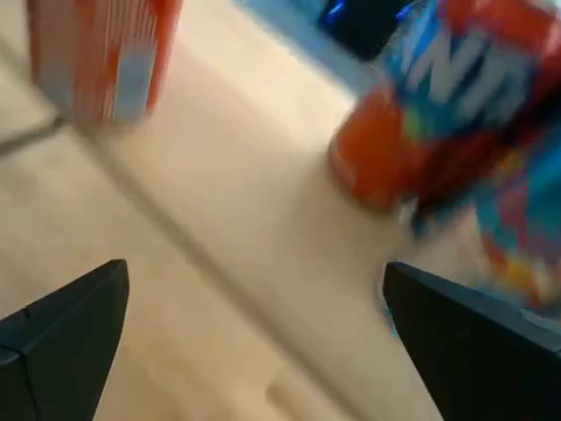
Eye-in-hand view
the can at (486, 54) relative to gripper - Right: 8.9 cm, then up: 6.1 cm, then forward: 6.2 cm.
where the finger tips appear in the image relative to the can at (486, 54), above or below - Below.
